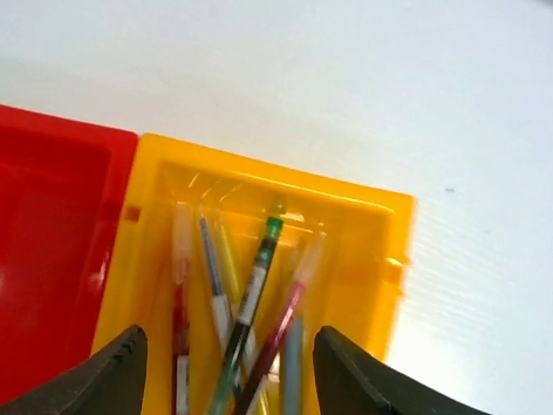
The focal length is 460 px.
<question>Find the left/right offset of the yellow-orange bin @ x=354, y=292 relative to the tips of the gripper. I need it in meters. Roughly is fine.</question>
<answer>0.06m to the right or so.</answer>
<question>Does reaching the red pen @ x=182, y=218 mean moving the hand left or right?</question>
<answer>It's left for the red pen @ x=182, y=218.</answer>
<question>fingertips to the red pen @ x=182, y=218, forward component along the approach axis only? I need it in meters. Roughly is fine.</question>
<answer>About 0.10m along the axis.</answer>
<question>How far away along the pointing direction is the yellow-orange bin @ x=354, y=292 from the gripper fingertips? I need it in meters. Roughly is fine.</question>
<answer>Approximately 0.05m.</answer>
